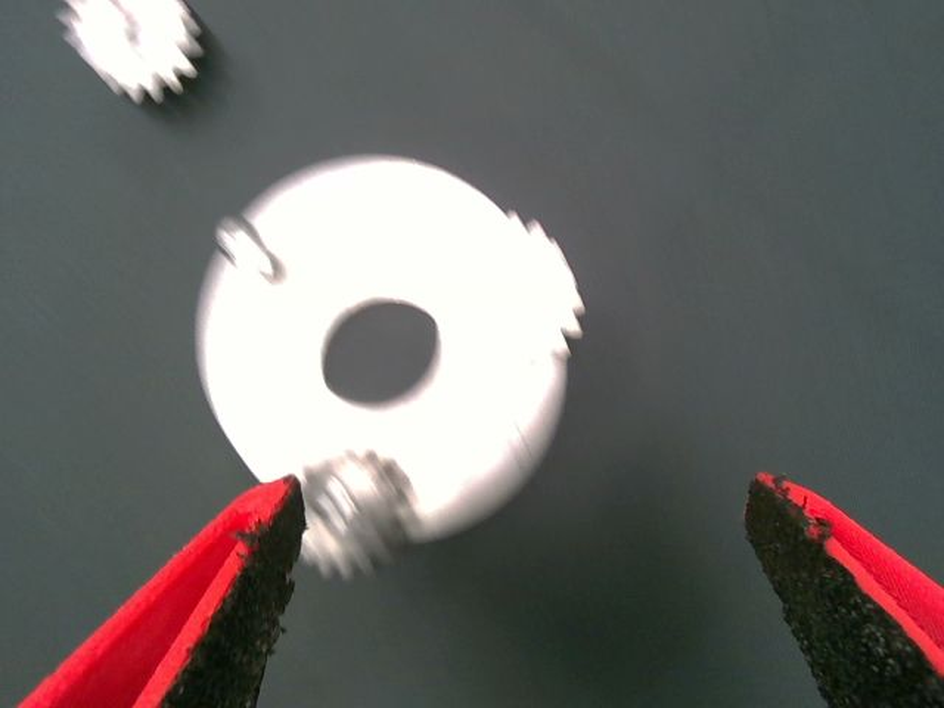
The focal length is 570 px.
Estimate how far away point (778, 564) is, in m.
0.09
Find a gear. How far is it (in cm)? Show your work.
Position in the image: (139, 44)
Endpoints: (77, 51), (201, 51)
Apparent size = 201 − 77 = 124 px
True size ≈ 4.7 cm
Distance from the camera = focal length × true size / apparent size = 570 × 4.7 / 124 = 21.6 cm
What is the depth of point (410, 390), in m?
0.21
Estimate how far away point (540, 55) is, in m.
0.22
